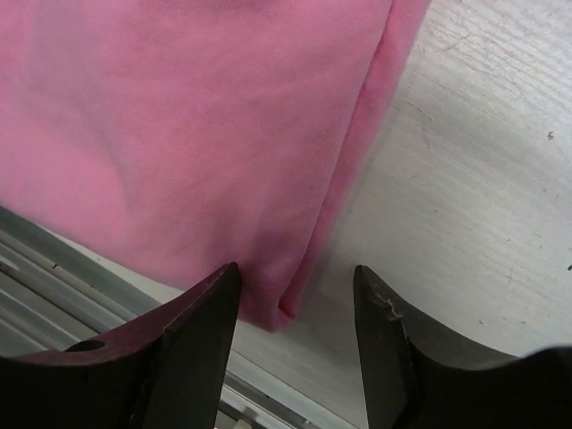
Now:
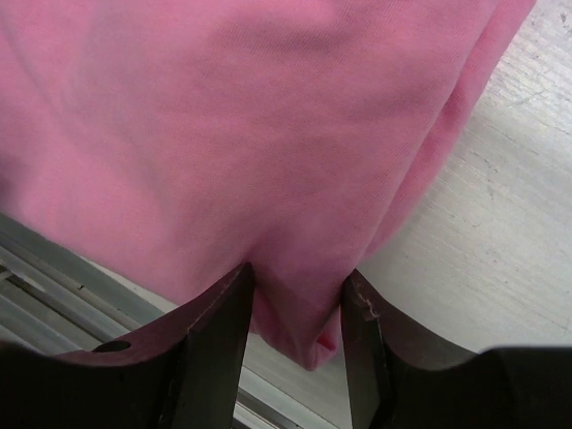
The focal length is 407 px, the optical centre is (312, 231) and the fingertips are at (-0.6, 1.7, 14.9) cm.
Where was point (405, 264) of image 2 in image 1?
[351, 219]
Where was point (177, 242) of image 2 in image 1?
[129, 206]
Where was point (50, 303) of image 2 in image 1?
[25, 282]
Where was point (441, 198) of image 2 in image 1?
[379, 151]
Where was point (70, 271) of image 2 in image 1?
[43, 249]
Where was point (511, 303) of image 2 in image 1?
[454, 254]
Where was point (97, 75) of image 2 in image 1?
[47, 48]
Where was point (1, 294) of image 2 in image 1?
out of view
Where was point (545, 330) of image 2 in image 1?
[490, 280]
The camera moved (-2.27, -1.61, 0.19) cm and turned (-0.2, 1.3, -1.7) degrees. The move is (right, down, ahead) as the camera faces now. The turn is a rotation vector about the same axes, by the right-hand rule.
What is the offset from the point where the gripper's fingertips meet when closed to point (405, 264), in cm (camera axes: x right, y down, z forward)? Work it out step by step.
In image 1: (351, 219)
Lens distortion: small
Without the rotation = (351, 219) rotated by (0.2, -1.3, 1.7) degrees = (342, 219)
Parallax in x = 342 - 405 = -63 px
Pixels from centre = 342 - 312 = 30 px
Depth = (focal length × move right - pixels from centre × move ahead) / parallax = (407 × (-2.27) - 30 × 0.19) / (-63) = (-923.89 - 5.7) / (-63) = -929.59 / (-63) = 14.8 cm
Right of the camera = (x - centre x) × depth / focal length = (405 - 312) × 14.8 / 407 = 3.4 cm
Down from the camera = (y - centre y) × depth / focal length = (264 - 231) × 14.8 / 407 = 1.2 cm
Offset = (right, down, depth) - fingertips = (3.4, 1.2, 14.8) - (-0.6, 1.7, 14.9) = (4.0, -0.5, -0.1) cm
Is that point where the fingertips would close? maybe
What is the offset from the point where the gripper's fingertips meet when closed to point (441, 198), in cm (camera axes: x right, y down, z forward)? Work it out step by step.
In image 1: (379, 151)
Lens distortion: small
Without the rotation = (379, 151) rotated by (0.2, -1.3, 1.7) degrees = (372, 152)
Parallax in x = 372 - 441 = -69 px
Pixels from centre = 372 - 312 = 60 px
Depth = (focal length × move right - pixels from centre × move ahead) / parallax = (407 × (-2.27) - 60 × 0.19) / (-69) = (-923.89 - 11.4) / (-69) = -935.29 / (-69) = 13.6 cm
Right of the camera = (x - centre x) × depth / focal length = (441 - 312) × 13.6 / 407 = 4.3 cm
Down from the camera = (y - centre y) × depth / focal length = (198 - 231) × 13.6 / 407 = -1.1 cm
Offset = (right, down, depth) - fingertips = (4.3, -1.1, 13.6) - (-0.6, 1.7, 14.9) = (4.9, -2.8, -1.3) cm
Is that point where the fingertips would close? no
